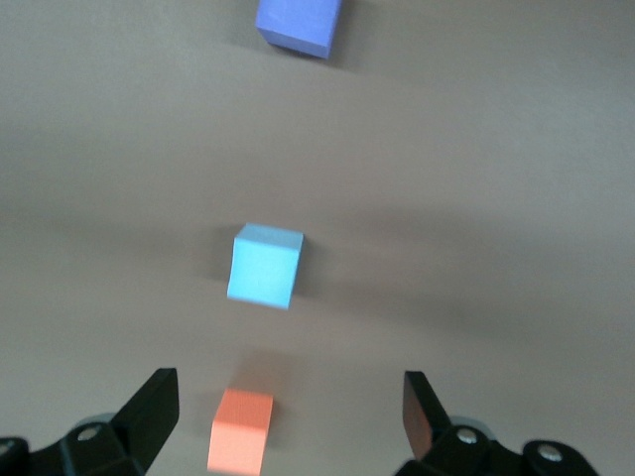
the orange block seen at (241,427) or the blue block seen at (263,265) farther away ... The orange block
